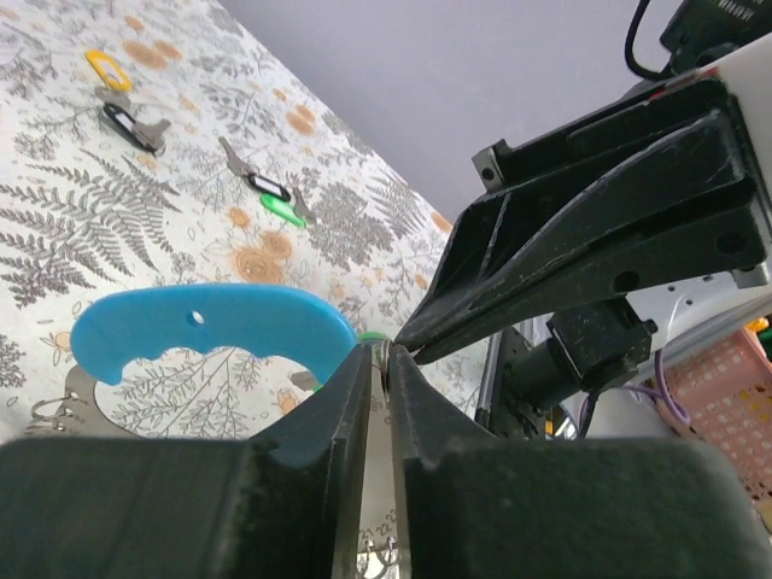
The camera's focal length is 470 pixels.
Question: How far should you strafe to line up with the yellow tag @ (113, 77)?
Answer: left by 229 mm

Question: Lateral offset, tool tip to the green key tag @ (272, 204)?
Answer: left by 104 mm

Question: What distance separates the yellow tag @ (113, 77) from the camera?
Answer: 394 mm

Question: How deep is the green key tag @ (272, 204) relative to the fingertips, in the gripper's pointing direction?
Answer: 262 mm

